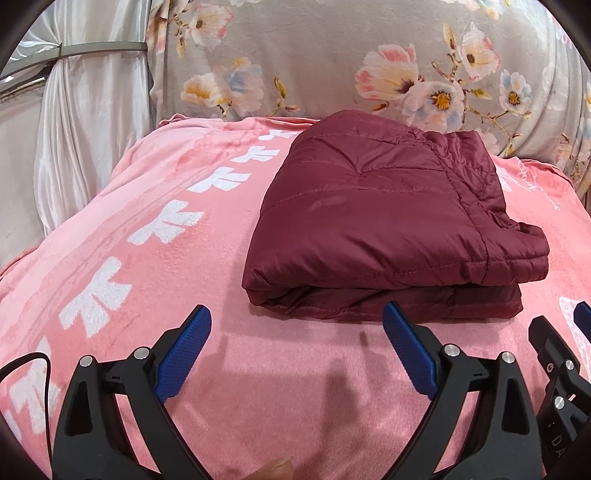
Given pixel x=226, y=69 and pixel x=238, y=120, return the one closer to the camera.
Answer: pixel x=226, y=69
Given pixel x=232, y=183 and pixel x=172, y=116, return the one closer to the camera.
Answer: pixel x=232, y=183
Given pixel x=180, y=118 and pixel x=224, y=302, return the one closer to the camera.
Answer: pixel x=224, y=302
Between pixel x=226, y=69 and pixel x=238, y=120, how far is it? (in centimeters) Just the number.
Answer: 18.4
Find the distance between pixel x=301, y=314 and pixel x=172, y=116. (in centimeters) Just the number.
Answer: 79.3
